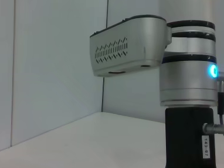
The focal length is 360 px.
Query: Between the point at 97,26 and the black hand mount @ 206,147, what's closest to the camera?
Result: The black hand mount @ 206,147
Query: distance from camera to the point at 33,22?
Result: About 70.1 cm
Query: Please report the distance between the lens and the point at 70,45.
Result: About 84.5 cm
